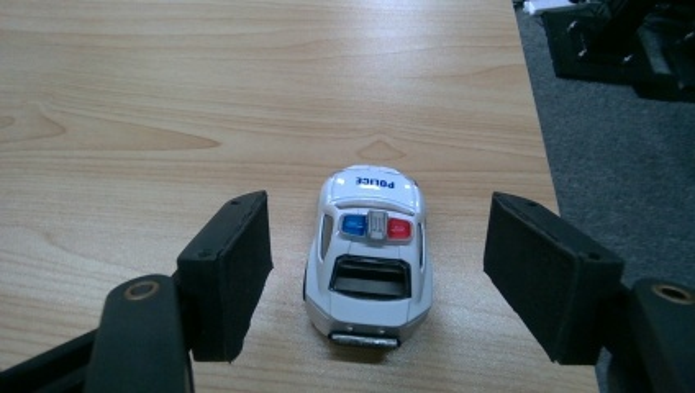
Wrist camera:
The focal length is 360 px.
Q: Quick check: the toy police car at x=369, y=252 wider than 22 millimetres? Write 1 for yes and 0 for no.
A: 1
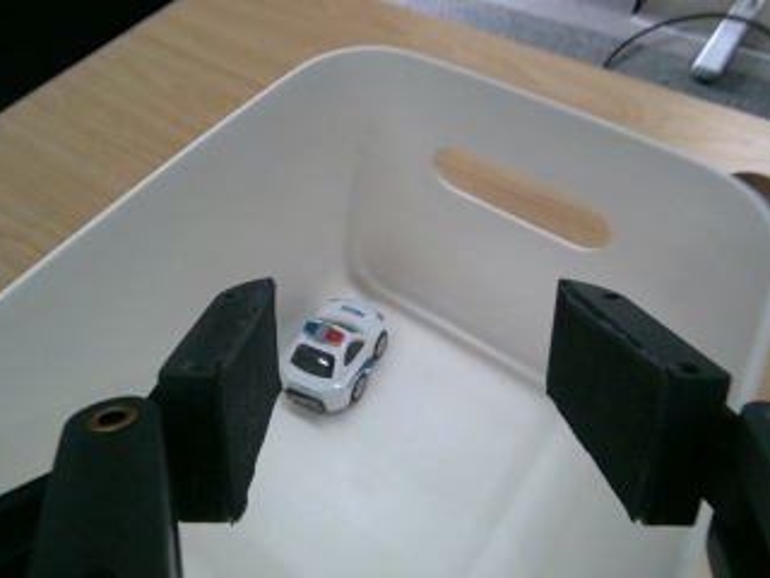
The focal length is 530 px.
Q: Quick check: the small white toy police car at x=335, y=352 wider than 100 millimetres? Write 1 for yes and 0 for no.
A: 0
